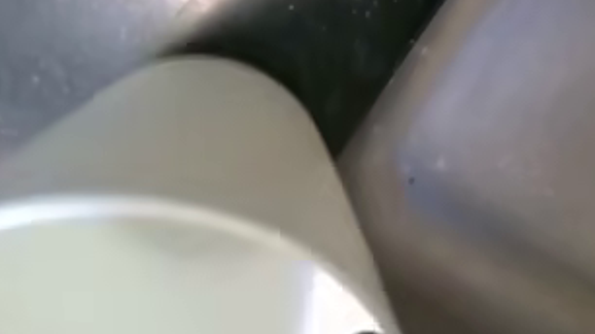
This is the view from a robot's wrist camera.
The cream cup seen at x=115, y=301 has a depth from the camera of 13.7 centimetres.
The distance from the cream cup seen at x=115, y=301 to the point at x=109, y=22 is 6.6 centimetres.
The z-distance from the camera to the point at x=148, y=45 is 16.1 centimetres.
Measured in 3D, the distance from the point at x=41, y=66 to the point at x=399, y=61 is 8.9 centimetres.
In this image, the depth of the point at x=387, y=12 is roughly 14.7 centimetres.
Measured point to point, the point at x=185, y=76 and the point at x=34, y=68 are 5.0 centimetres apart.
